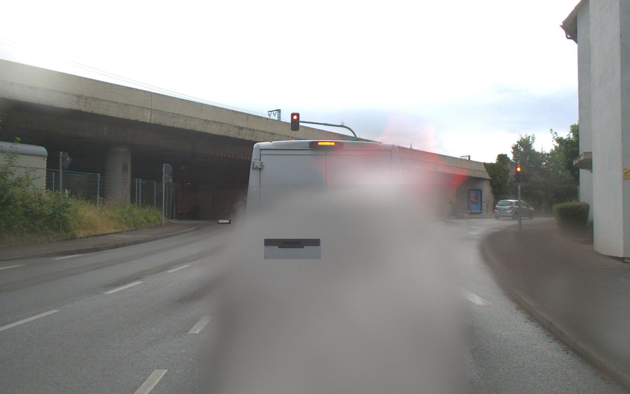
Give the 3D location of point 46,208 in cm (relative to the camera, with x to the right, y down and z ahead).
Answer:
(-885, 35, 2040)

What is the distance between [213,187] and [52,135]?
39.7m

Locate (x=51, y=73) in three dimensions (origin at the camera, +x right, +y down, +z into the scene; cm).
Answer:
(-1347, -602, 3167)

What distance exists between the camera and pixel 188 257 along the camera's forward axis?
16374 millimetres

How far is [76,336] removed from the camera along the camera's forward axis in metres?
6.83

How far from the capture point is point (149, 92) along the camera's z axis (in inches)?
1421

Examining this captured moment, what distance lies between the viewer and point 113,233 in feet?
82.3

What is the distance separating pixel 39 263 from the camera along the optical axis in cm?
1561

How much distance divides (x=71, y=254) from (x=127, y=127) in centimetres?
2086

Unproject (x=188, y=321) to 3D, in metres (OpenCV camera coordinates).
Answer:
(-1.61, 1.51, 7.85)

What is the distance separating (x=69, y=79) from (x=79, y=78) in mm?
589

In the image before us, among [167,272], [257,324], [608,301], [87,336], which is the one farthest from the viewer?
[167,272]

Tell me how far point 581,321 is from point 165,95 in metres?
33.1

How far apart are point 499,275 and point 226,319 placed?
6.40 metres

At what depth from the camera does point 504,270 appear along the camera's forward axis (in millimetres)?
12081

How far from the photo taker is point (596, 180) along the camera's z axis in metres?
15.9

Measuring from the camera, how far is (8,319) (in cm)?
793

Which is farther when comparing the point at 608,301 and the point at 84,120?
the point at 84,120

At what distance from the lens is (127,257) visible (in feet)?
54.7

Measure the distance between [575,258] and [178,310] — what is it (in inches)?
376

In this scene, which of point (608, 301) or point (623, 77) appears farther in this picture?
point (623, 77)

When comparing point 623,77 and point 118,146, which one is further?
point 118,146

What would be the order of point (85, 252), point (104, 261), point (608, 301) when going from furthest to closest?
point (85, 252) > point (104, 261) > point (608, 301)
